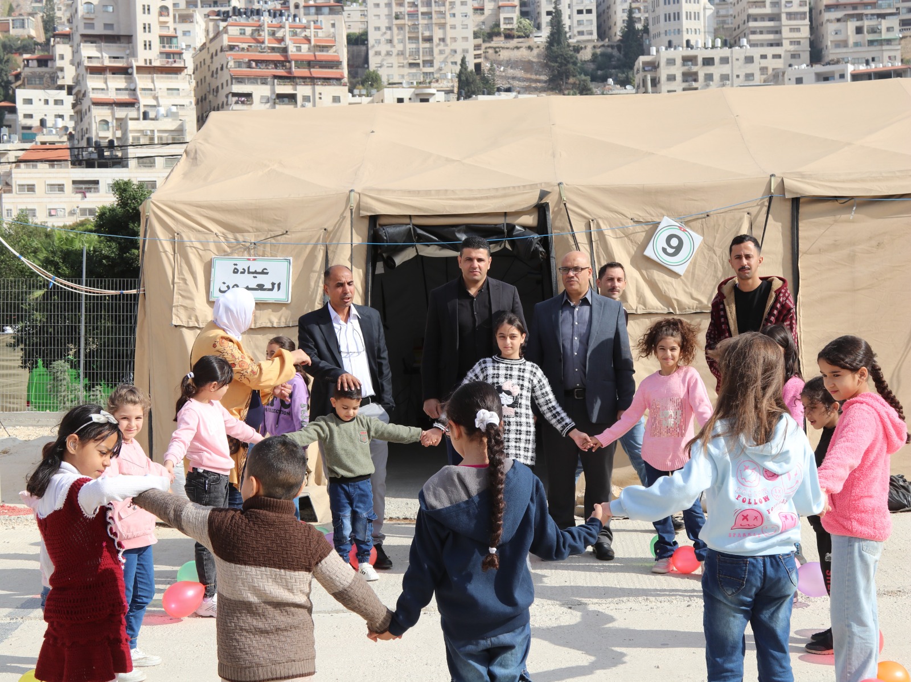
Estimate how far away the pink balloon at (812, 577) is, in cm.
403.9
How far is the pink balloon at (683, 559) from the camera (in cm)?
489.8
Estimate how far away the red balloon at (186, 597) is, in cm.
425.0
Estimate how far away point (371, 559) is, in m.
4.88
